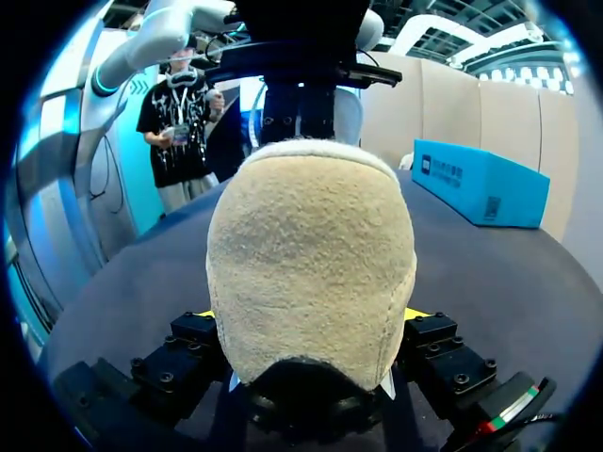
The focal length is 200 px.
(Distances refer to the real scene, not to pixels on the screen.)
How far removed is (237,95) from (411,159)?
1.77 m

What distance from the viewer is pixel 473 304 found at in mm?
136

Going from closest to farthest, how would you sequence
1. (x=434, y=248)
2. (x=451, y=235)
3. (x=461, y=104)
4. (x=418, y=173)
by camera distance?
1. (x=434, y=248)
2. (x=451, y=235)
3. (x=418, y=173)
4. (x=461, y=104)

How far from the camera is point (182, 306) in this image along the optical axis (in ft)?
0.48

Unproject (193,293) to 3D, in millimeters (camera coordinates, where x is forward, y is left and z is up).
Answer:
(165, 121, -62)

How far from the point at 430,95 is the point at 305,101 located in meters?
2.13

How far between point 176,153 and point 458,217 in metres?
1.17

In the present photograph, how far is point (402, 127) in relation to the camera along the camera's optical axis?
63.59 inches

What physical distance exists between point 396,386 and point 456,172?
436mm

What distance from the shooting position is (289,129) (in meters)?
0.10

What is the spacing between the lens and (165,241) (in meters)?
0.26

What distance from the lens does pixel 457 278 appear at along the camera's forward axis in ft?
0.57

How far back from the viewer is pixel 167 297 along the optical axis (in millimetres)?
154

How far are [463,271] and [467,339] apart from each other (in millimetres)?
99

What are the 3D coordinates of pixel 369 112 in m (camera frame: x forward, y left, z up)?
(1.603, -0.526, 1.142)

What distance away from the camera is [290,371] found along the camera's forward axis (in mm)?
45

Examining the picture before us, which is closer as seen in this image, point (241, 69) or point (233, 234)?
point (233, 234)

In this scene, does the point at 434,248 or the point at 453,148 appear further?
the point at 453,148

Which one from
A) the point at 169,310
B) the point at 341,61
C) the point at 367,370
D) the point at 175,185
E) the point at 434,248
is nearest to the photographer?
the point at 367,370

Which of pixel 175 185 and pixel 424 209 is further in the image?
pixel 175 185

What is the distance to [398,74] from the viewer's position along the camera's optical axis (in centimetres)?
9.6

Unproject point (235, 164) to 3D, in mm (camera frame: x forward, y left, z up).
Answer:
(1851, 823, 696)

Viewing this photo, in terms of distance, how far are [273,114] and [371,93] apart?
1.96 metres
